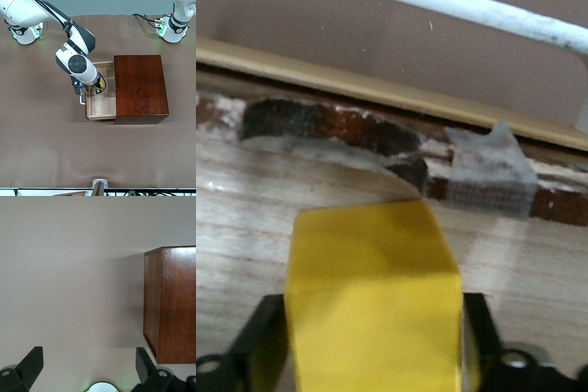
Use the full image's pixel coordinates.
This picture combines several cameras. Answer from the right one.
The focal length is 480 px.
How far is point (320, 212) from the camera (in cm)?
16.8
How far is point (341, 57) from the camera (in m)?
0.271
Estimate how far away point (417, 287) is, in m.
0.130
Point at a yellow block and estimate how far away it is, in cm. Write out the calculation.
Position in the image: (372, 317)
Edges: (287, 320), (461, 304)
Apparent size = √((461 − 287)² + (320 − 304)²) = 175 px
Real size ≈ 4.8 cm
Distance = focal length × real size ÷ apparent size = 480 × 4.8 ÷ 175 = 13.2 cm
